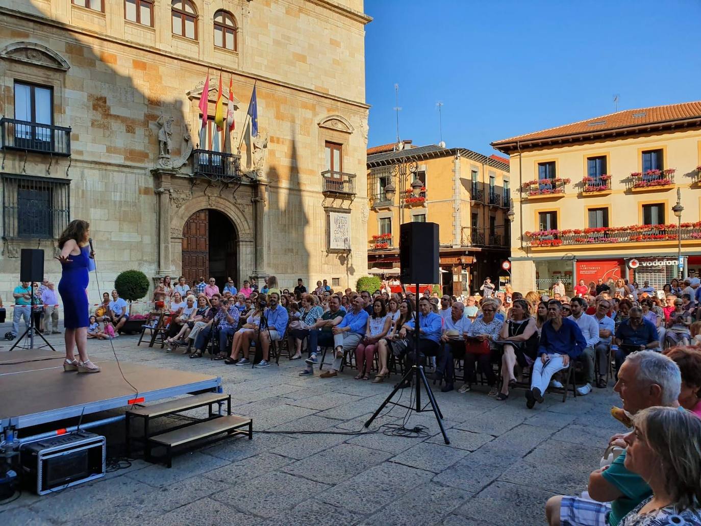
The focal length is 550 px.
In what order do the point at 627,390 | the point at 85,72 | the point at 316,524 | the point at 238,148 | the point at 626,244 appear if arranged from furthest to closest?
the point at 626,244 → the point at 238,148 → the point at 85,72 → the point at 316,524 → the point at 627,390

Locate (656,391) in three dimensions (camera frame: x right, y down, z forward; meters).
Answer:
(1.55, 0.65, 2.79)

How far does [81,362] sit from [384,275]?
2449 centimetres

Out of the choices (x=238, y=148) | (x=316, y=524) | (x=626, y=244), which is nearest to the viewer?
(x=316, y=524)

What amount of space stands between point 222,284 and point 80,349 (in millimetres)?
16961

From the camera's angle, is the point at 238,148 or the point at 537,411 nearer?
the point at 537,411

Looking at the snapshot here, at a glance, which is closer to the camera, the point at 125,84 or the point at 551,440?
the point at 551,440

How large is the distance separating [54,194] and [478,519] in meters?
16.2

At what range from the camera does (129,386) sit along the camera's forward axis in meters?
5.29

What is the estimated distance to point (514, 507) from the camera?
3.76m

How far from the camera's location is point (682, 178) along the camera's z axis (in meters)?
27.7

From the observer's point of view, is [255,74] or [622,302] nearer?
[622,302]

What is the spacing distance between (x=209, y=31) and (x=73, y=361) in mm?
16616

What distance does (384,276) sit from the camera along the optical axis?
99.8 feet

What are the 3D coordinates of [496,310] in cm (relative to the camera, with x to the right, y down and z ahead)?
(207, 67, 779)

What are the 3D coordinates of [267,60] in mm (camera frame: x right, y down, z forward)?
(-3218, -7863, 21344)

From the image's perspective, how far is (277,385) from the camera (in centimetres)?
794

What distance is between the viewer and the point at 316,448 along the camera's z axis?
5.01 metres

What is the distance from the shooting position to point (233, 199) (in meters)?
20.5

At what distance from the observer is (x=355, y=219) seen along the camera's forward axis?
24.4 meters

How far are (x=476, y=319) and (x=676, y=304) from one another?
13.9 feet

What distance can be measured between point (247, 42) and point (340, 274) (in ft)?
32.6

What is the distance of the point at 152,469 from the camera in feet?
14.9
